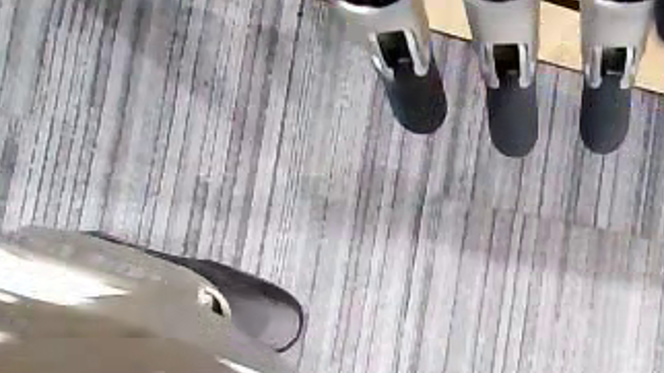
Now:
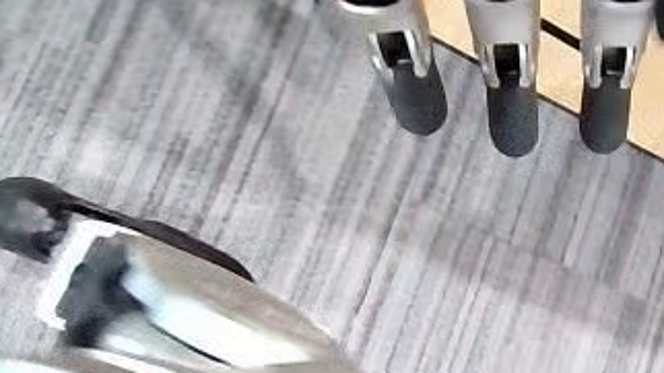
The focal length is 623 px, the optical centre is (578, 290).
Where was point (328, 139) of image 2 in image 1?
[340, 152]
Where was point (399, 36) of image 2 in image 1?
on the gripper
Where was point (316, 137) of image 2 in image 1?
[328, 152]
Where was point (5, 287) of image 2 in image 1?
hidden
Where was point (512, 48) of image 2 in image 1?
on the gripper
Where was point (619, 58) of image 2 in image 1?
on the gripper
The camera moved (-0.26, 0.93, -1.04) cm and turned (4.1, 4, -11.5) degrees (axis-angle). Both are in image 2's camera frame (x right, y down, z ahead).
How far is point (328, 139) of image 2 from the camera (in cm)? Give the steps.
Same point in image 1: (340, 152)
Lens distortion: small
Without the rotation = (340, 152) rotated by (-4.1, -4, 11.5) degrees = (322, 145)
Parallax in x = 322 - 328 = -6 px, too small to triangulate
Depth ≈ 67.0 cm
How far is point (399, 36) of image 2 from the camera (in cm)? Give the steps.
Same point in image 1: it moves with the camera, so can't triangulate
Depth ≈ 14.4 cm
